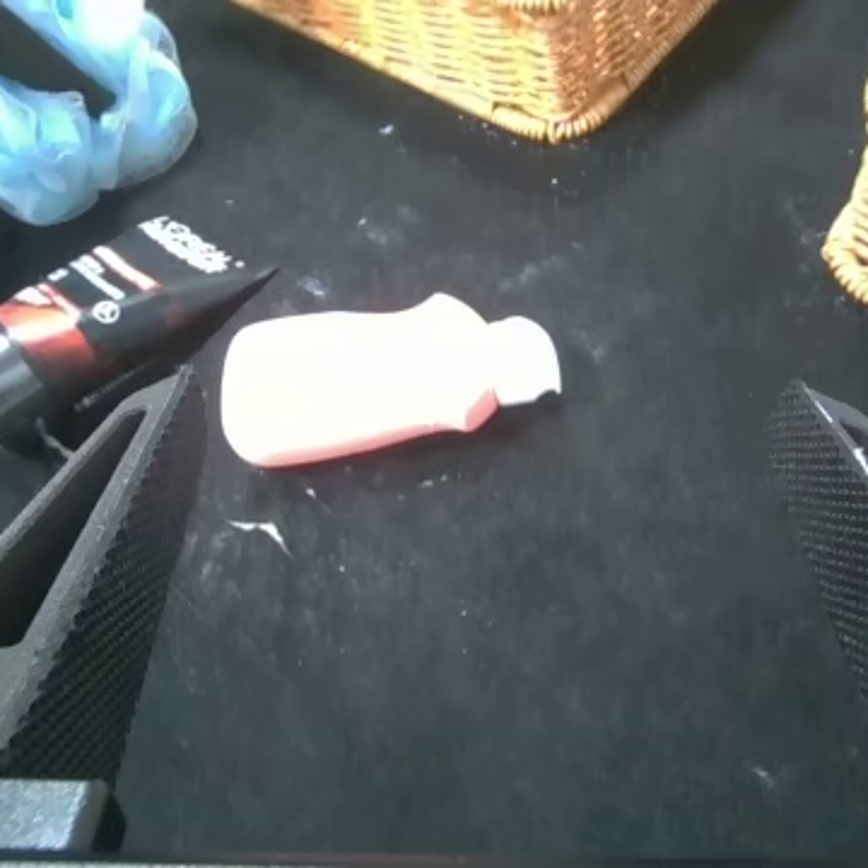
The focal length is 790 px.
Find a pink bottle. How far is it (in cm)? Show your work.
Position in the image: (374, 384)
Edges: (220, 402), (556, 349)
Apparent span = √((556 − 220)² + (402 − 349)²) = 340 px
Real span ≈ 11.9 cm
Distance from the camera = focal length × real span ÷ apparent span = 790 × 11.9 ÷ 340 = 27.6 cm
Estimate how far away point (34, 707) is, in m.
0.074
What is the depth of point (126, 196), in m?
0.382
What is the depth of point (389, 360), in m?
0.266
